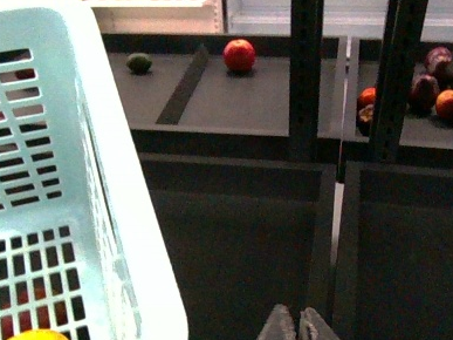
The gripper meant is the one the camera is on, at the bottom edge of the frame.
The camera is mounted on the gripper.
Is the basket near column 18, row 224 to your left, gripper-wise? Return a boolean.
true

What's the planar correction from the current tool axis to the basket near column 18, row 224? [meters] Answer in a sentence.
The alignment correction needed for the basket near column 18, row 224 in the end effector's frame is 0.218 metres to the left and 0.140 metres down.

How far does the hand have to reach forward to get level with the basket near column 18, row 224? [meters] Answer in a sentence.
The forward distance from the fingertips along the gripper's pointing direction to the basket near column 18, row 224 is 0.277 metres.

